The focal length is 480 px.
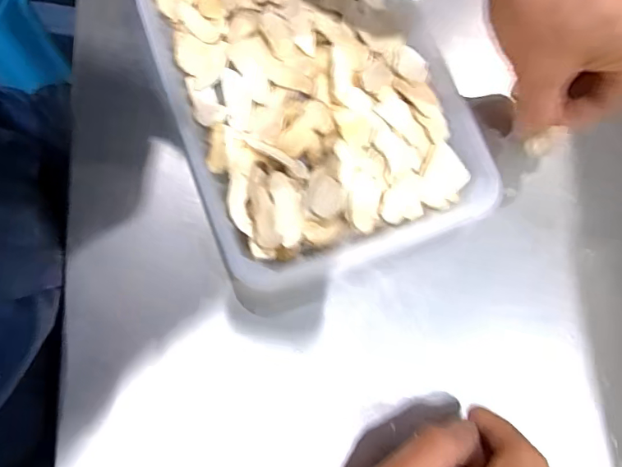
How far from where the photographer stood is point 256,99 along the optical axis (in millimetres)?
293

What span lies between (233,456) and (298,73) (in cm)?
23.0

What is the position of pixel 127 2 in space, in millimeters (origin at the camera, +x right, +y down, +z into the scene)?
(-124, -156, 307)

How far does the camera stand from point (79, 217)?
27.6 centimetres

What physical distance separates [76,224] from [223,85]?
12.3 cm

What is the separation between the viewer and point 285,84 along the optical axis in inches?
11.55

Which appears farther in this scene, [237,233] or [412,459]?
[237,233]

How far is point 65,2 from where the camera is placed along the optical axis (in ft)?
3.467

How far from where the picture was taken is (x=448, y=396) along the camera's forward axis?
28.3cm

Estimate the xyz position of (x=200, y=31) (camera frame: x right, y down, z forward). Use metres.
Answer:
(-0.071, -0.128, 0.294)

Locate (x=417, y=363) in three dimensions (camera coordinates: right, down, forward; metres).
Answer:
(0.059, 0.073, 0.285)

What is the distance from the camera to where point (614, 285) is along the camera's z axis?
1.043 feet

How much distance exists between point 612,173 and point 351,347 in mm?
205

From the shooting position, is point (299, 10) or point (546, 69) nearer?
point (546, 69)

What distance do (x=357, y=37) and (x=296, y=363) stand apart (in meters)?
0.205

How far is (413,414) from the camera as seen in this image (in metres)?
0.279

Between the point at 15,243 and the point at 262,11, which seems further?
the point at 262,11

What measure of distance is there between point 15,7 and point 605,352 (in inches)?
30.83

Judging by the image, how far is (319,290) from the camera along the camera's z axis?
28.9 centimetres

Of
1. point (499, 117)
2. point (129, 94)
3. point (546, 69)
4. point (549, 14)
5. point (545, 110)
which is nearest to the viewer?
point (549, 14)

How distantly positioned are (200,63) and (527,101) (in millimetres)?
186

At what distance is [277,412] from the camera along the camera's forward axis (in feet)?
0.935

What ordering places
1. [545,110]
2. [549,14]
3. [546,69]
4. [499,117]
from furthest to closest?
[499,117]
[545,110]
[546,69]
[549,14]
